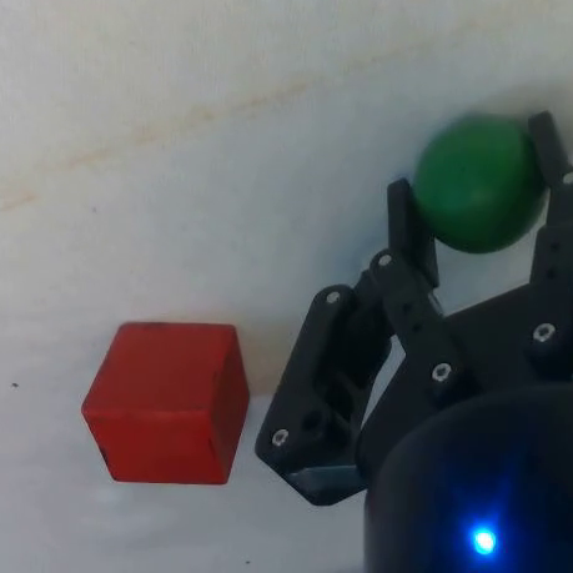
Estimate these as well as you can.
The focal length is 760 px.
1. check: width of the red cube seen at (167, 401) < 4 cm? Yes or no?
No
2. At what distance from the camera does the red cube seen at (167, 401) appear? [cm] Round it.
30 cm
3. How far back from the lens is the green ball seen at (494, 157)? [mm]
227 mm
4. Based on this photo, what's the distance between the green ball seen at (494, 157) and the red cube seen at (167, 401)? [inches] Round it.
6 in
